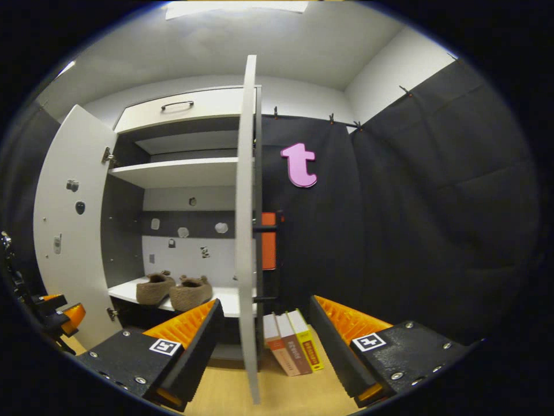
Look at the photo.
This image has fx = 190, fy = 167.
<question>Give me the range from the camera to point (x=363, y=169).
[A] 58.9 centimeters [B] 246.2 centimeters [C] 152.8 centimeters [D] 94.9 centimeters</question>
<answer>[D] 94.9 centimeters</answer>
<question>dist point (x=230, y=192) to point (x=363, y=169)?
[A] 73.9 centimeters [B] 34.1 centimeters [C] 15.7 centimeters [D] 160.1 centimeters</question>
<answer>[A] 73.9 centimeters</answer>
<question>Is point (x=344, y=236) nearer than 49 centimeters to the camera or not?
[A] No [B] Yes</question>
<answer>[A] No</answer>
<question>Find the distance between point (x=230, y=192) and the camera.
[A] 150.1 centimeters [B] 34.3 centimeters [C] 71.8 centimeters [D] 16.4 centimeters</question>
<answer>[C] 71.8 centimeters</answer>
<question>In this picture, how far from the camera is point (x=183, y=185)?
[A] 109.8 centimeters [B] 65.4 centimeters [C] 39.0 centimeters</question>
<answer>[B] 65.4 centimeters</answer>
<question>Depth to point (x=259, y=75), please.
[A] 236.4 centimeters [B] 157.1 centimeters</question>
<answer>[B] 157.1 centimeters</answer>
